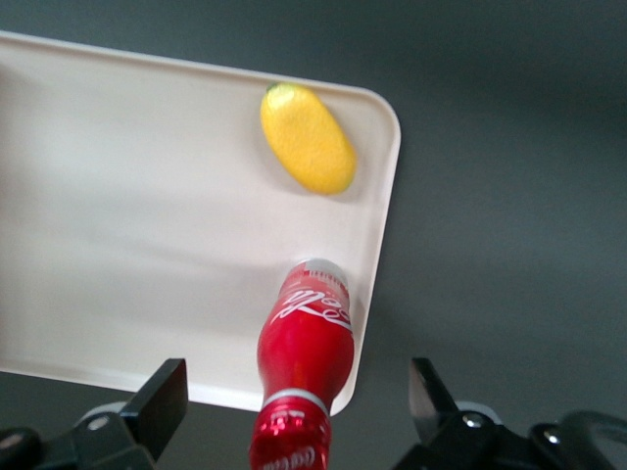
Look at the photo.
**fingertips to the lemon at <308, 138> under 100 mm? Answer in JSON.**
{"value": false}

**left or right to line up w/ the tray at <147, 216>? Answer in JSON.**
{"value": "left"}

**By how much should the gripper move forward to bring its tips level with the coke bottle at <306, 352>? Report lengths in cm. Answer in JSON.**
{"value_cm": 1.3}

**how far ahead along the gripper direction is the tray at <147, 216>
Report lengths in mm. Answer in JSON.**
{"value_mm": 150}

